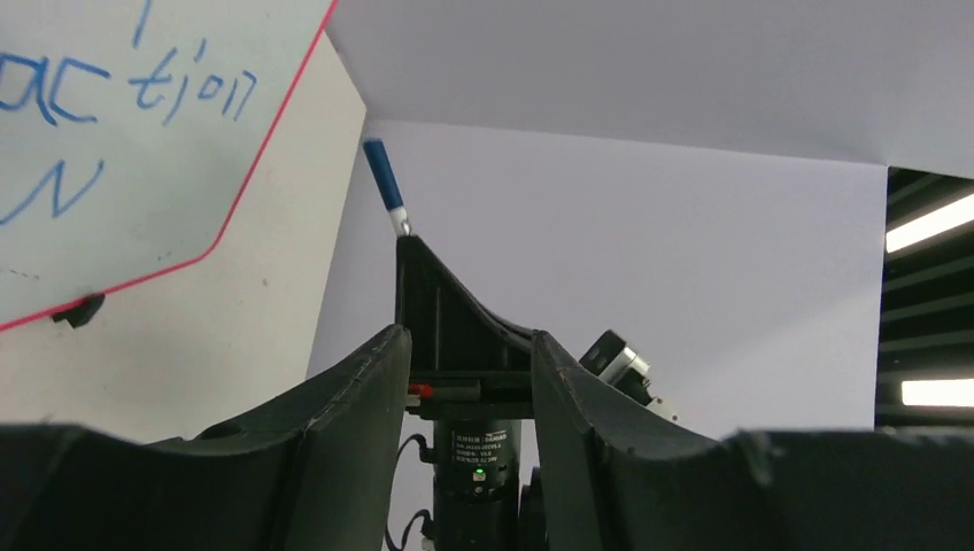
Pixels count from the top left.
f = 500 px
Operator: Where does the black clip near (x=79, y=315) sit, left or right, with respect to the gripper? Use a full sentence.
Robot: From the hand's current position, the black clip near (x=79, y=315) is to the left.
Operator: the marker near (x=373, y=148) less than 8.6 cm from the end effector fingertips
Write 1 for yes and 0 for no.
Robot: 0
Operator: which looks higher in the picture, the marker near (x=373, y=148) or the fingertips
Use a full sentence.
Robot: The marker near (x=373, y=148) is higher in the picture.
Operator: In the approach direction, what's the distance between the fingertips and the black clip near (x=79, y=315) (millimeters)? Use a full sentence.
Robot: In the gripper's forward direction, the gap from the tips to the black clip near (x=79, y=315) measures 128 mm.
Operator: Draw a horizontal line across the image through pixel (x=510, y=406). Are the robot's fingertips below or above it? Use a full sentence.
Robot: The robot's fingertips appear above pixel (x=510, y=406) in the image.
